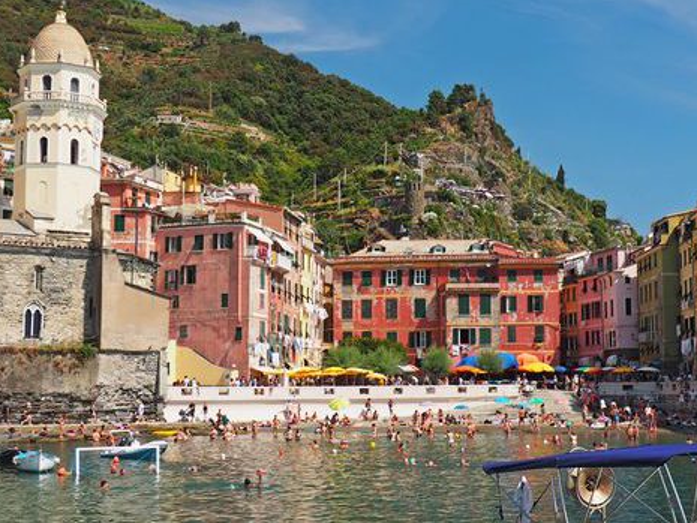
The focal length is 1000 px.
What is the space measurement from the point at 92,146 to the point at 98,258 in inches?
575

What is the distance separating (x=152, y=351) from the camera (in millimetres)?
66168

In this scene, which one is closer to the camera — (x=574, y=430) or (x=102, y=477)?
(x=102, y=477)

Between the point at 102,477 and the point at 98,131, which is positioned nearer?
the point at 102,477

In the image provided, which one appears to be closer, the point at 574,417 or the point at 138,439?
the point at 138,439

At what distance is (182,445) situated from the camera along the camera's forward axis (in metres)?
56.3

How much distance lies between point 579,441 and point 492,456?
10.4 m

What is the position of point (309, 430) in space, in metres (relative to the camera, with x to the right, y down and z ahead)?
(-2.47, 10.91, 64.61)

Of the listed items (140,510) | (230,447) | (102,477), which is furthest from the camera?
(230,447)

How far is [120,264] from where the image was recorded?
68.4m

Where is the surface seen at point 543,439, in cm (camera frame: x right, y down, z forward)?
(1147, 1050, 5805)

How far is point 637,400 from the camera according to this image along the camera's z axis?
71137mm

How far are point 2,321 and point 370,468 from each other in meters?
30.4

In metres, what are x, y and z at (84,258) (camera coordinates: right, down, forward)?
(-17.06, -0.18, 66.53)

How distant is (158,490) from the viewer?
125ft

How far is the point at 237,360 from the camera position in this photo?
76.7 metres

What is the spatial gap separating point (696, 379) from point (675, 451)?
56435 millimetres

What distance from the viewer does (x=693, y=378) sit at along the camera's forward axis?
7304 cm

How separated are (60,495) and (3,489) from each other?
3.01 m

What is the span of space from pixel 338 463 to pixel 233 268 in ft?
107

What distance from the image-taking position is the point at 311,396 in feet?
228

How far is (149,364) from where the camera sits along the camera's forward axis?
216 ft

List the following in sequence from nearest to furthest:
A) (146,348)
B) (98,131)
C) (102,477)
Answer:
(102,477)
(146,348)
(98,131)
